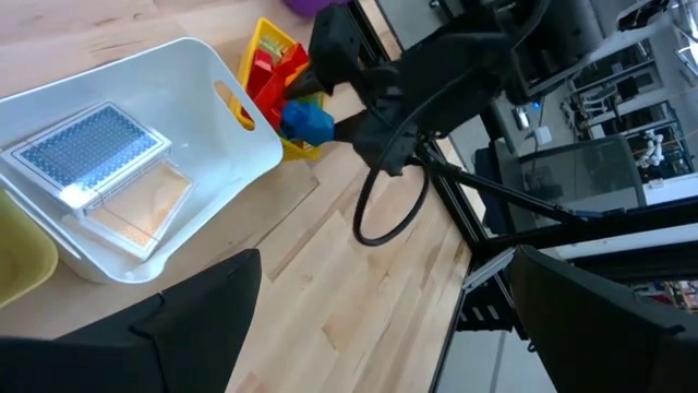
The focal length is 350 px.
Prompt: Tell me how far into the scene the surface at [275, 272] sits, measured from the camera. Use centimeters. Digits only.
Response: 40.7

Prompt: Any idea how far the surface at [160, 356] is from the surface at [291, 33] in centimeters? Digits only.
Response: 56.4

Prompt: I wonder if the surface at [585, 95] is further away from the camera than the surface at [231, 238].
Response: yes

Prompt: I'm wondering how far the surface at [585, 95] is from the surface at [574, 62]. Use centimeters. Digits only.
Response: 483.6

Prompt: Tell me how far into the scene the surface at [160, 356] sits, measured from the camera. Use centimeters. Digits only.
Response: 6.1

